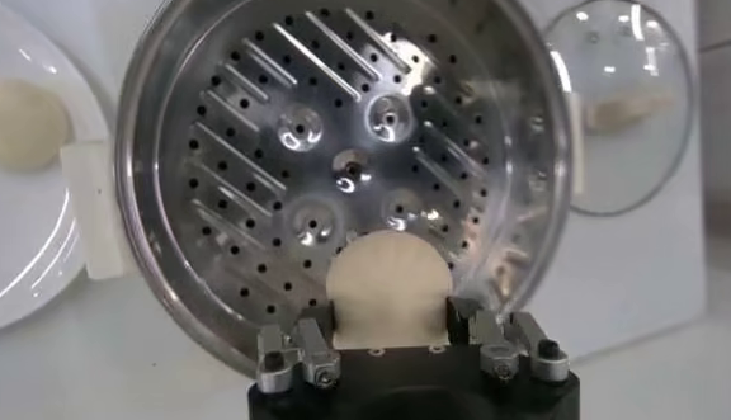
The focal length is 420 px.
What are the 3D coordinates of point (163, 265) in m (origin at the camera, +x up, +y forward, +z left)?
(-0.034, 0.251, 0.122)

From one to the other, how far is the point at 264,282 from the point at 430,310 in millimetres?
151

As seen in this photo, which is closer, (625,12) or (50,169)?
(50,169)

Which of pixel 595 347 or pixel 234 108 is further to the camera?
pixel 595 347

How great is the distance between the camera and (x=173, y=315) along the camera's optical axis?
24.2 centimetres

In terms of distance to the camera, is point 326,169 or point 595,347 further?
point 595,347

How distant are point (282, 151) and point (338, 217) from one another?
0.067 metres

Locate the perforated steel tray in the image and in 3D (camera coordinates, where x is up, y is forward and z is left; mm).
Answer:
[343,165], at (35, 332, 17)

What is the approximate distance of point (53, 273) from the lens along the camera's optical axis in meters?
0.403

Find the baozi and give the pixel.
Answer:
[388,289]

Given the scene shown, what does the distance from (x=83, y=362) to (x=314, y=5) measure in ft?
1.382

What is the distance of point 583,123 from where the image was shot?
531mm

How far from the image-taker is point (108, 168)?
0.245 m

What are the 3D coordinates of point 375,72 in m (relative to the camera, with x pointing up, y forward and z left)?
(0.108, 0.329, -0.008)

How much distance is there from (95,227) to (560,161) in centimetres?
31.5

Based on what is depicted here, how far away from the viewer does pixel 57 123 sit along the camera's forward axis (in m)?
0.388

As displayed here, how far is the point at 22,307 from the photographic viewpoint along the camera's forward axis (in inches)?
15.76

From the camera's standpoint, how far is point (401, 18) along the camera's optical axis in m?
0.329

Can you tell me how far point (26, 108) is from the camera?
382 mm
